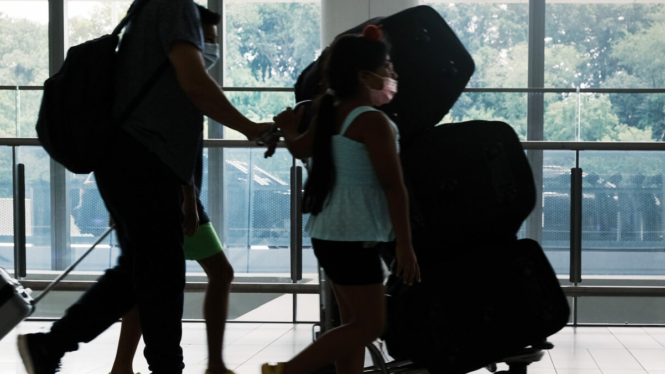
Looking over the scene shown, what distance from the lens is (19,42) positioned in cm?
966

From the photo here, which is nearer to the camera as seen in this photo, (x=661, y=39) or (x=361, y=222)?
(x=361, y=222)

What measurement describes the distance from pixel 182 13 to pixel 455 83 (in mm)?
879

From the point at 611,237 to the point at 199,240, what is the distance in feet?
10.5

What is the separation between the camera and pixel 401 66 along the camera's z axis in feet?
11.4

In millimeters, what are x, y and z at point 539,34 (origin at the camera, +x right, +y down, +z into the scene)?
(1753, -1286, 9136)

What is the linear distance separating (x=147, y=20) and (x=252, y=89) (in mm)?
4079

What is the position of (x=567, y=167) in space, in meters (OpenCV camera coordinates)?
(1.38, -0.11, 6.30)

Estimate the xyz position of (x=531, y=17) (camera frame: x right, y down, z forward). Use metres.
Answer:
(1.68, -1.43, 9.13)

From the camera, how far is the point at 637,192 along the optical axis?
626cm

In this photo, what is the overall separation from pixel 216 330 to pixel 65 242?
2848 millimetres

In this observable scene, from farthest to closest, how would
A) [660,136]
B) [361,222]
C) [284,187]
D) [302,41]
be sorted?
[302,41], [660,136], [284,187], [361,222]

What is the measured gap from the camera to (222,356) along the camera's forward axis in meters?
4.14

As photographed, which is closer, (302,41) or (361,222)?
(361,222)

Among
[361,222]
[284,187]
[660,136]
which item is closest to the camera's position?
[361,222]

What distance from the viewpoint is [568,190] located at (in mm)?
6282

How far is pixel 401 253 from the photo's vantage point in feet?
9.75

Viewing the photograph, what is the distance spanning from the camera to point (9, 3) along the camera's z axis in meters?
9.67

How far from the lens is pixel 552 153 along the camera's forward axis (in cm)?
630

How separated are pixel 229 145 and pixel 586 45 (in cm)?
412

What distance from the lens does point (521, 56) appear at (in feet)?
30.1

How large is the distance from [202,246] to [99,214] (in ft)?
9.21
